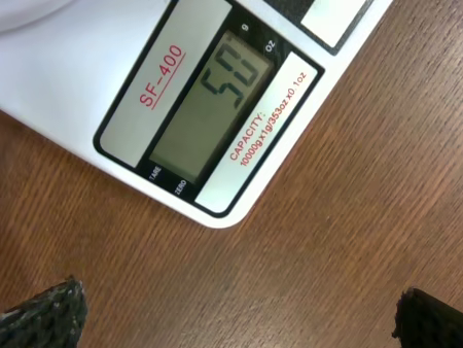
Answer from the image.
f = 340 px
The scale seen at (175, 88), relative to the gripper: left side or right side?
Left.
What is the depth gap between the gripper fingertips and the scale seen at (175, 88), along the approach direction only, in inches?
That'd be 1.8 inches.
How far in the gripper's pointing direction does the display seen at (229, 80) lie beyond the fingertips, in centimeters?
Around 5.0 centimeters to go.
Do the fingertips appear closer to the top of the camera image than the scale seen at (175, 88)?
No.
